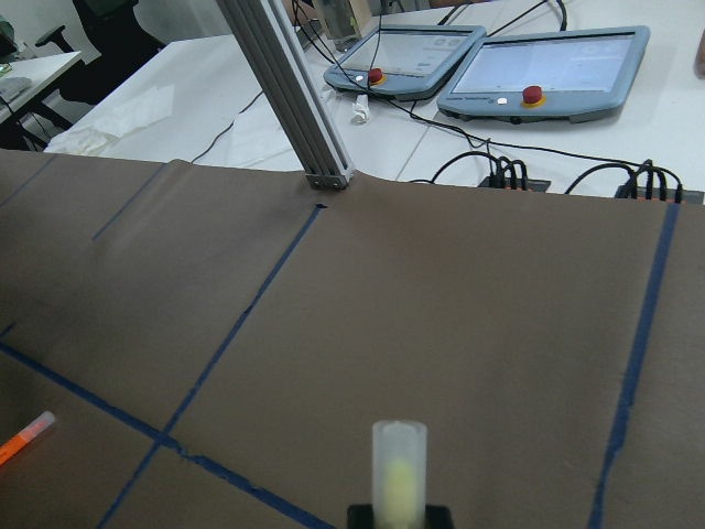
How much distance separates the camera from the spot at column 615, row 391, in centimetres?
39.9 centimetres.

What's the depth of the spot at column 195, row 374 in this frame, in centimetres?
56.6 centimetres.

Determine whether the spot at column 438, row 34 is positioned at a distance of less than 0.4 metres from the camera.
Nope.

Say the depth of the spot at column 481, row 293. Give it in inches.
19.8 inches.

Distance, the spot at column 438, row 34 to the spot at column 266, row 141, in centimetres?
41.8 centimetres.

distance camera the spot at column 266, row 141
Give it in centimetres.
106.7 centimetres.

